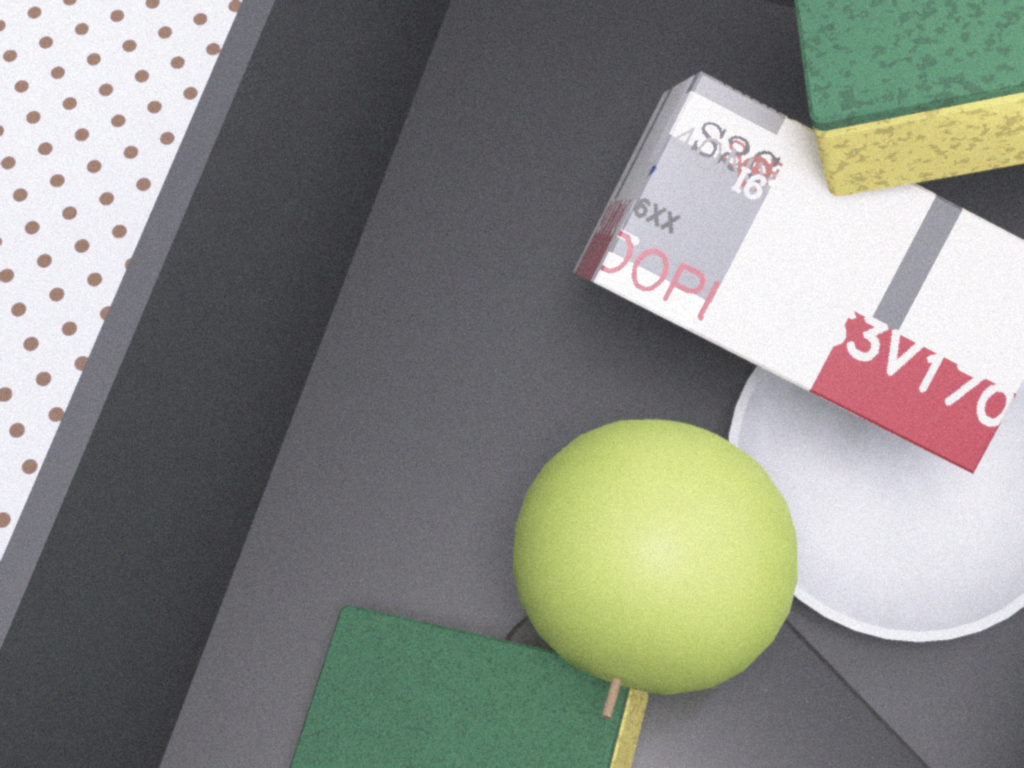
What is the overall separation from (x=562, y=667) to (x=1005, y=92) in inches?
7.78

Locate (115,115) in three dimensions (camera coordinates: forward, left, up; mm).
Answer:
(546, 145, 99)

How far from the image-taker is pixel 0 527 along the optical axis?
49.7cm

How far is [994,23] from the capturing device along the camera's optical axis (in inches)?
14.22

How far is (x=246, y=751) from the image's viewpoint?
47.1cm

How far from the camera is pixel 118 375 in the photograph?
336 millimetres

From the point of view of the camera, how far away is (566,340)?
514 mm

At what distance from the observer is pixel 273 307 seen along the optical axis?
443mm

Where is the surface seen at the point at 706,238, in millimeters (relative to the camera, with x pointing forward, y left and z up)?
(403, -53, 39)

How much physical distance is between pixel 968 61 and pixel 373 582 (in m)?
0.247

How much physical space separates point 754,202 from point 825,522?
133 mm

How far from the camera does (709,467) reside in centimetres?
38.2

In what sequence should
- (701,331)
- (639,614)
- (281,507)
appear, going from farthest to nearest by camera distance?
(281,507) → (701,331) → (639,614)

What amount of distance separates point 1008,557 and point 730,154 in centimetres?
17.2

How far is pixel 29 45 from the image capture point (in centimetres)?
55.5

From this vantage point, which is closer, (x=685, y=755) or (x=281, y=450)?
(x=685, y=755)

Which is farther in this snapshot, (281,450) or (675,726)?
(281,450)
